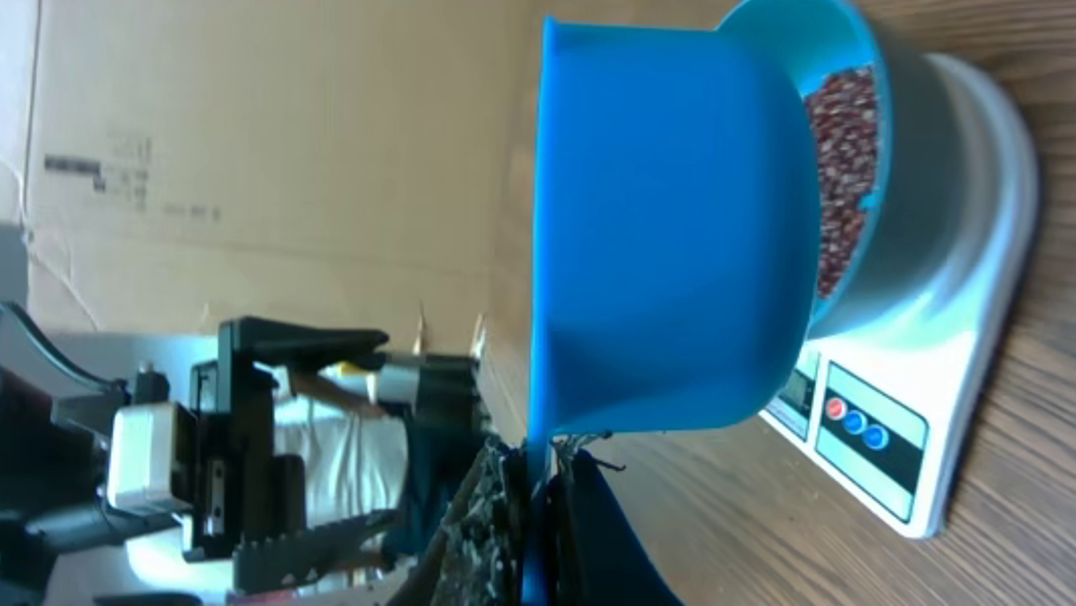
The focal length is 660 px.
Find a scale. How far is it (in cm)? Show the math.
Position in the image: (871, 407)
Edge pixels: (844, 487), (1018, 112)
Size in pixels = √((1018 − 844)² + (487 − 112)²) = 413 px
True size ≈ 19.9 cm
Depth = focal length × true size / size in pixels = 660 × 19.9 / 413 = 31.8 cm
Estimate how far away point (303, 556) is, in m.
0.320
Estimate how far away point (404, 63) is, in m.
1.000
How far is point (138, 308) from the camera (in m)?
1.004
